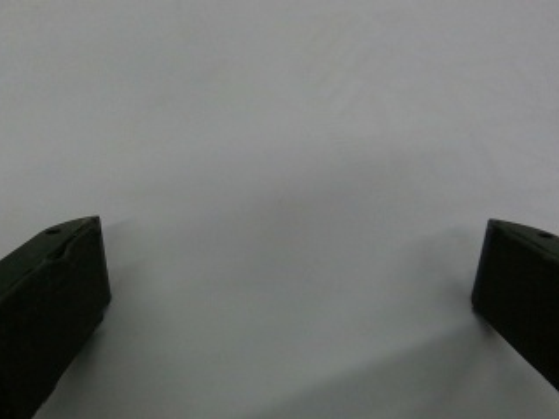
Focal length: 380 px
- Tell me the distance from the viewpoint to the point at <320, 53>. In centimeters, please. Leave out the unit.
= 14.5
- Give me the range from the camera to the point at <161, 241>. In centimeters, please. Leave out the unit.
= 10.8
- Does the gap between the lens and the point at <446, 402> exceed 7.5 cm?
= yes
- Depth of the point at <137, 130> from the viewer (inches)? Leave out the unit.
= 4.9
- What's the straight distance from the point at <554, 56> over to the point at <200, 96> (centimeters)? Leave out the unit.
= 13.5
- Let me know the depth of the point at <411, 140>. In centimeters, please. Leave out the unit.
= 12.9
